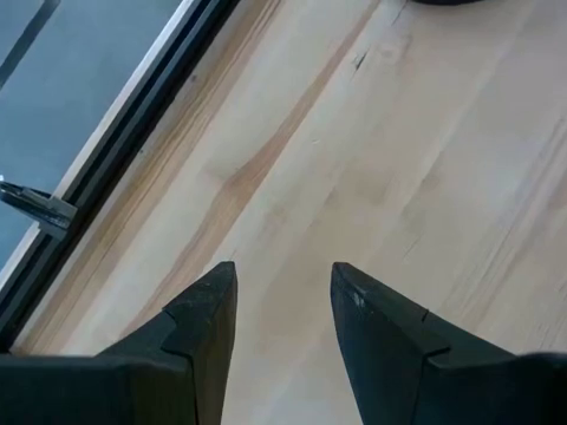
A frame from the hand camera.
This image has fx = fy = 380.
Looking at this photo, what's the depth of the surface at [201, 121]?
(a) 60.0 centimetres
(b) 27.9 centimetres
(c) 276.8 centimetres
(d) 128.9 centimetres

b

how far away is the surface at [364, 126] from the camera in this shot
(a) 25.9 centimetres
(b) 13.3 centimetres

a

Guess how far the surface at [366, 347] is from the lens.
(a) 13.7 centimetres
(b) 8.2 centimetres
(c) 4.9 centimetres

b

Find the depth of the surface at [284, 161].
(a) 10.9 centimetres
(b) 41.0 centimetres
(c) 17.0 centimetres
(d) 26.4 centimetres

d

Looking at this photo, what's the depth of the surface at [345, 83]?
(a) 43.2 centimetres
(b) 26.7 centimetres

b

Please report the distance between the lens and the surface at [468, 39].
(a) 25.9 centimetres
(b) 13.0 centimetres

a

